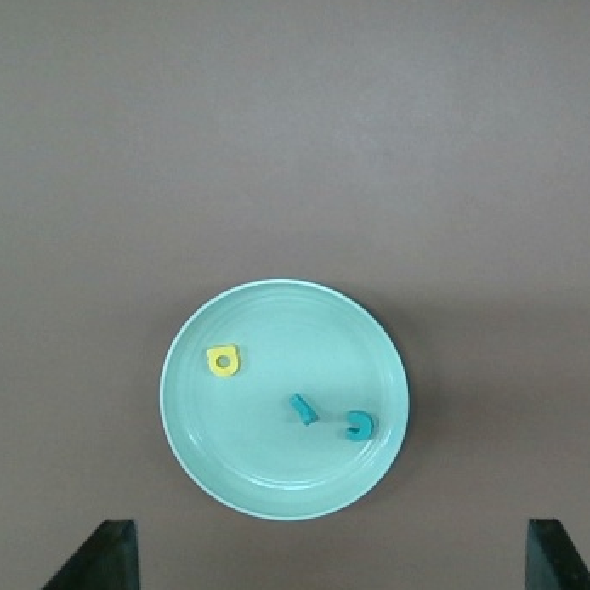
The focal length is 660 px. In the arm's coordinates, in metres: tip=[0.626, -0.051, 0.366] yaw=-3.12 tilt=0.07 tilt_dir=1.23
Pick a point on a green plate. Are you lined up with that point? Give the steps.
Green plate: pixel (308, 340)
Where the gripper would land: (375, 289)
Offset right in the picture ≈ -0.054 m
Offset up in the picture ≈ -0.040 m
Picture right, in the arm's axes = (cos(yaw), sin(yaw)) = (cos(-3.12), sin(-3.12)) = (-1.000, -0.022)
Picture up, in the arm's axes = (-sin(yaw), cos(yaw)) = (0.022, -1.000)
Move = offset right · picture right + offset up · picture up = -0.054 · (-1.000, -0.022) + (-0.040) · (0.022, -1.000) = (0.053, 0.041) m
Target = tip + move = (0.626, -0.051) + (0.053, 0.041) = (0.679, -0.010) m
Distance to move = √(0.053² + 0.041²) = 0.067 m
Lined up (within 0.02 m)? 0.067 ≥ 0.02, so no
